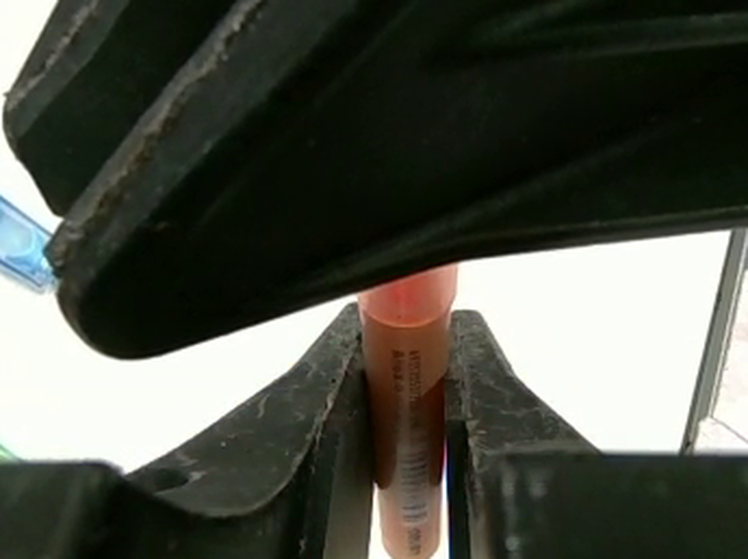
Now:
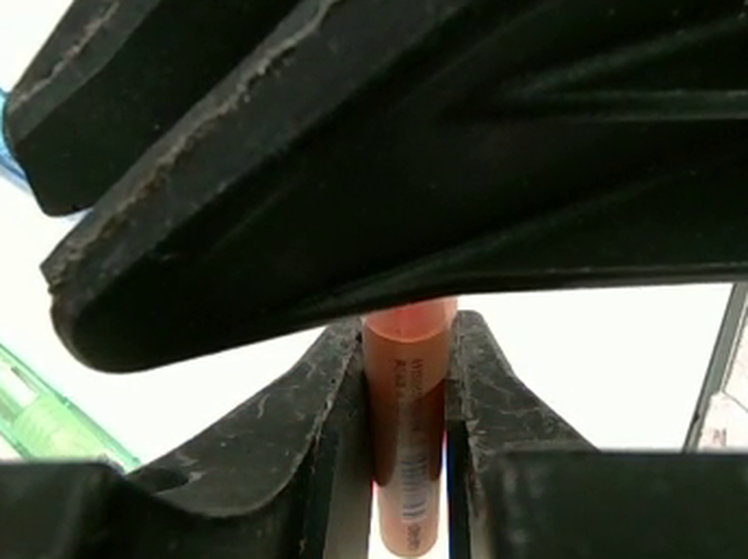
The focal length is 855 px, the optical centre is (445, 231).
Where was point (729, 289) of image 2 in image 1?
[709, 311]
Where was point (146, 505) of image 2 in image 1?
on the gripper
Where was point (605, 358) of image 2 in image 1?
[588, 391]
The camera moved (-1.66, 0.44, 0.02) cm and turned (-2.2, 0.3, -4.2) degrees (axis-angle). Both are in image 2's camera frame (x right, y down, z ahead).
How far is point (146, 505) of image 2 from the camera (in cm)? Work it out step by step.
Same point in image 1: it moves with the camera, so can't triangulate
Depth by eye: about 4.1 cm
